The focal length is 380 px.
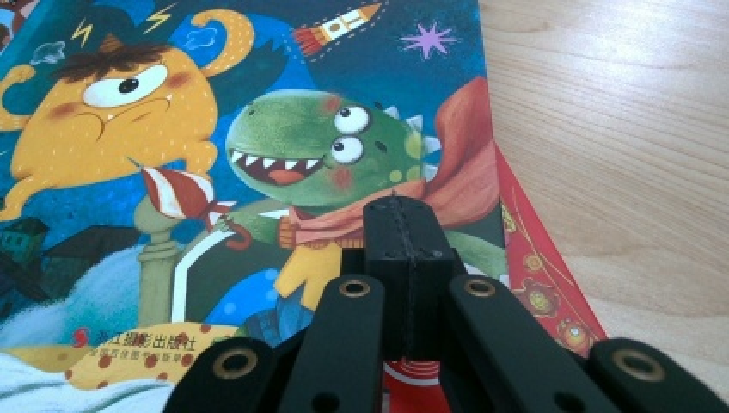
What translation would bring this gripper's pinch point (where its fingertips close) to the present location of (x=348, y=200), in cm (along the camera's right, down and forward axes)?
(-1.4, -0.8, 0.1)

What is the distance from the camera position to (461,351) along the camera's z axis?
67 millimetres

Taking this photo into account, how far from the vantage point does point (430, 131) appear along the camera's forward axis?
0.132m

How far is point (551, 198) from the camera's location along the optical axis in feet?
0.484

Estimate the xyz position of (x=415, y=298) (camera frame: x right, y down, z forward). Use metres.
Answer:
(0.010, 0.018, 0.075)

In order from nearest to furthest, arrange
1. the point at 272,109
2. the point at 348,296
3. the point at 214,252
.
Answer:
the point at 348,296, the point at 214,252, the point at 272,109

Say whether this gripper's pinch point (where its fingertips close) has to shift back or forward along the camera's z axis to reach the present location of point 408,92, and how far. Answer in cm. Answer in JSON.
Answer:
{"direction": "forward", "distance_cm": 2.8}

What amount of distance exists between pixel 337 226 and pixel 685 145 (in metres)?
0.150

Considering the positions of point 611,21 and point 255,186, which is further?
point 611,21

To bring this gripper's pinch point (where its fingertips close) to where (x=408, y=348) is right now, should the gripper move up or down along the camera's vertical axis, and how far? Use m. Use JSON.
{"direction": "down", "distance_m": 0.023}

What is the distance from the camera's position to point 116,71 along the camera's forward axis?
0.161 meters

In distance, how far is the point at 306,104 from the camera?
142mm

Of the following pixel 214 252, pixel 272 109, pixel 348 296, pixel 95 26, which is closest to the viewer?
pixel 348 296

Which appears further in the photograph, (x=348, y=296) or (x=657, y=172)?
(x=657, y=172)

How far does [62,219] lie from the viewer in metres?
0.111

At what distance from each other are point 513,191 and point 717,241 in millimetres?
74

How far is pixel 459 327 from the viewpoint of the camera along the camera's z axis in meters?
0.064

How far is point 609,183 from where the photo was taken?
14.8 cm

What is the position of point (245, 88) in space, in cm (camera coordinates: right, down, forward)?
(-4.7, -4.7, 14.9)

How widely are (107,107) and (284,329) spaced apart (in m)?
0.126

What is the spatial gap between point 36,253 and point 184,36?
0.110 m

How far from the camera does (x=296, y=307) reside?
0.092 metres

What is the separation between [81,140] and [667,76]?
249 millimetres

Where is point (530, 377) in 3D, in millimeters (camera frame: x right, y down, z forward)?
(22, 23, 49)

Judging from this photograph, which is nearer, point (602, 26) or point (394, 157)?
point (394, 157)

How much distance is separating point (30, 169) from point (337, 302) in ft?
0.468

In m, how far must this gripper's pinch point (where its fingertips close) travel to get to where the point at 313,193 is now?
0.031
